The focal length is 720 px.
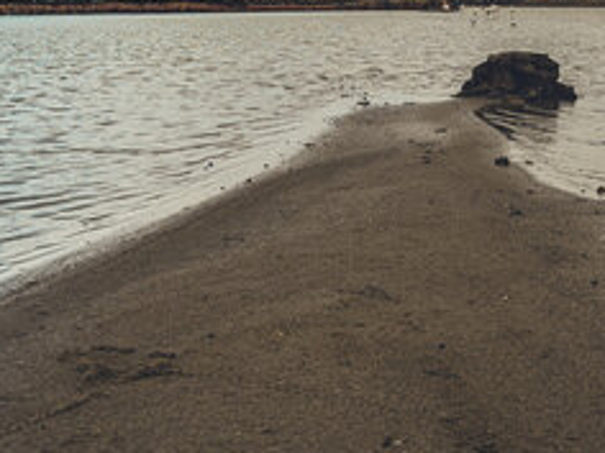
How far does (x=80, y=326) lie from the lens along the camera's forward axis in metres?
6.10

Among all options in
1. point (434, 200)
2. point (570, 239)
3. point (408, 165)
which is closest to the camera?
point (570, 239)

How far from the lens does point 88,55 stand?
42.4 m

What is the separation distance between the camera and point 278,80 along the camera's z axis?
2921cm

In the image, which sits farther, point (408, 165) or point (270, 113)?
point (270, 113)

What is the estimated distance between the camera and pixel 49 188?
11708 millimetres

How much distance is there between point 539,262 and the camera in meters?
6.78

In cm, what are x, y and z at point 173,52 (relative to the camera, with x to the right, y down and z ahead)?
(-749, -1065, 4523)

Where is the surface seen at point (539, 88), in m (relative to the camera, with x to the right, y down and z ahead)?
(7.11, -4.14, 20.41)

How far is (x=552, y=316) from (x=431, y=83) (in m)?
23.0

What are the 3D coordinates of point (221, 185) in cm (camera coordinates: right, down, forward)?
(-119, -67, 1177)

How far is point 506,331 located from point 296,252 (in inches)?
112

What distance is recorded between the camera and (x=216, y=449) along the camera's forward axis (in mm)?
4002

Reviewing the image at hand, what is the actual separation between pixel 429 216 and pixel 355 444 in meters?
4.99

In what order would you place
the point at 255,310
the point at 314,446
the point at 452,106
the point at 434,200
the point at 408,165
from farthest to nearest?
the point at 452,106 → the point at 408,165 → the point at 434,200 → the point at 255,310 → the point at 314,446

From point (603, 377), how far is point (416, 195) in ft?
17.7

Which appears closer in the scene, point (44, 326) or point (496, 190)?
point (44, 326)

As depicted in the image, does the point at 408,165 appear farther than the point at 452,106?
No

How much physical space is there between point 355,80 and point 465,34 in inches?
1784

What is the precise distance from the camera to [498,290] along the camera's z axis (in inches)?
240

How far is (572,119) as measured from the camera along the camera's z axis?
17287 mm

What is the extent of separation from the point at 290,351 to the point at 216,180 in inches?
292

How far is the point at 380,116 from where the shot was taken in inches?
726
